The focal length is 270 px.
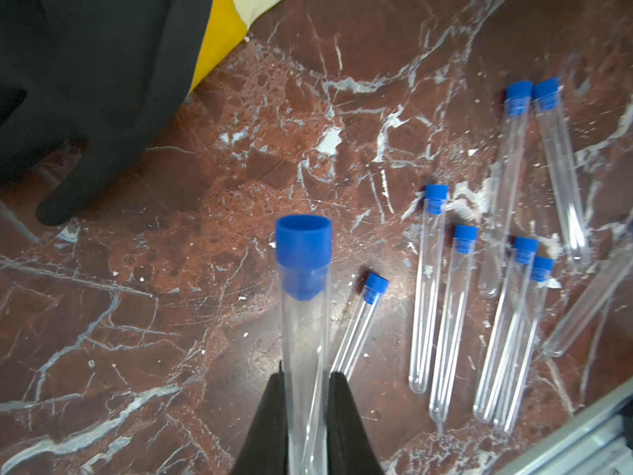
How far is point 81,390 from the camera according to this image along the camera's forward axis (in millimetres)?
168

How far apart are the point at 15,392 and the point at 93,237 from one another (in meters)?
0.102

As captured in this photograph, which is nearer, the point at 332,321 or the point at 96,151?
the point at 96,151

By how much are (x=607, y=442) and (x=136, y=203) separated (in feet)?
1.691

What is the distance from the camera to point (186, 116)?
163mm

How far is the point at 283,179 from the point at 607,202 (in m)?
0.310

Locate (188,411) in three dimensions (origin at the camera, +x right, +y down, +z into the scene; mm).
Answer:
(-91, 116, 187)

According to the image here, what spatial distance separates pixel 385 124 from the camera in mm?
196

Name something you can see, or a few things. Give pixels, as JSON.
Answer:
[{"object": "clear test tube", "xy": [303, 329]}, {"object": "bright blue stopper", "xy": [303, 247]}]

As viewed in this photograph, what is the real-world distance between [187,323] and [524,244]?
27.0 centimetres

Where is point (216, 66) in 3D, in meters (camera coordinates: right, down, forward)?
(-0.062, -0.099, 0.163)

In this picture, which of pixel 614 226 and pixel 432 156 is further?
pixel 614 226

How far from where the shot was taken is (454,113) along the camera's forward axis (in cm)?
20.8

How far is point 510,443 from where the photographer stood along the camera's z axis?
0.271 meters

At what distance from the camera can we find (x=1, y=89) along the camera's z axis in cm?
11.7

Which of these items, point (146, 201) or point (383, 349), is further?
point (383, 349)

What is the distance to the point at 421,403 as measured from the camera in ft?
0.779

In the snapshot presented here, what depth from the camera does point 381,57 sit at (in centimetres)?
18.8
